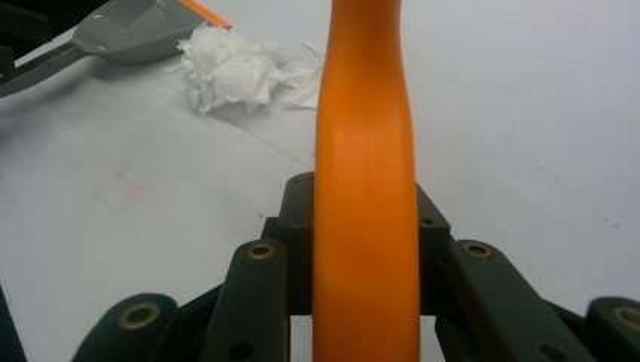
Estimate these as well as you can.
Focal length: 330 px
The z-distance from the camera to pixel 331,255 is 68mm.
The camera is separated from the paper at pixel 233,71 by 250mm.
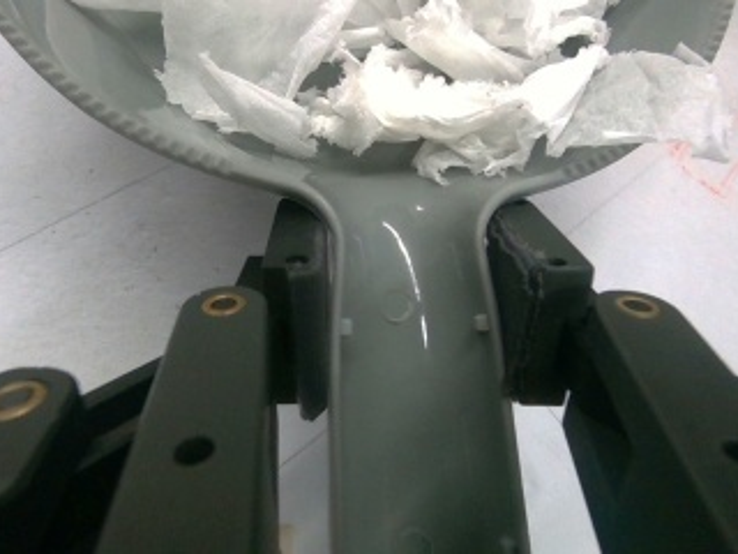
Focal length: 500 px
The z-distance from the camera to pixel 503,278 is 87mm.
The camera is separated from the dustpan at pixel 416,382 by 81mm.
